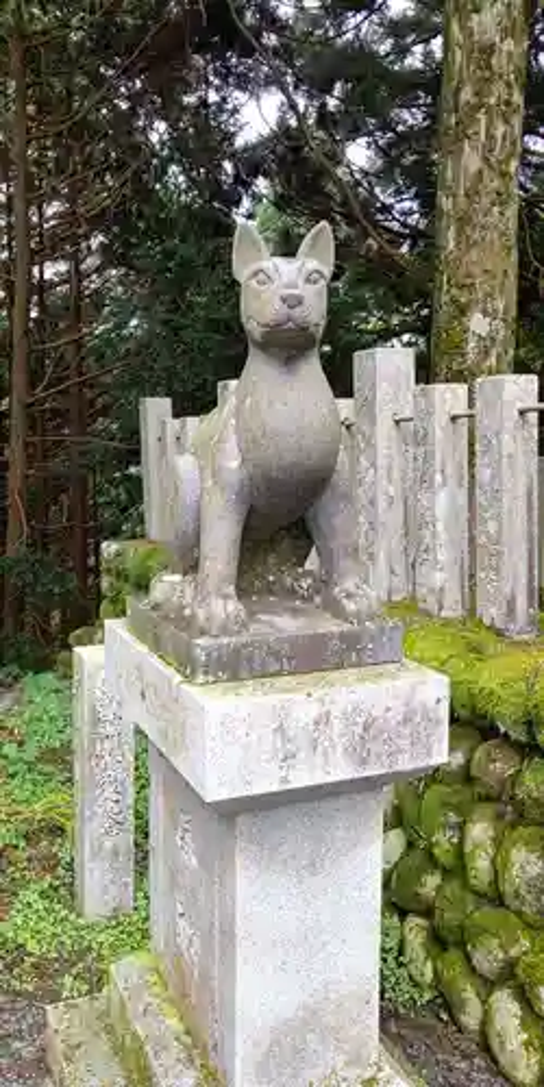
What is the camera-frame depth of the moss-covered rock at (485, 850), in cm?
245.3
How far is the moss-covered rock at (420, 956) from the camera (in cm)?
262.9
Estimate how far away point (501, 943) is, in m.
2.350
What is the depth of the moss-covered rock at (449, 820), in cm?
258.2
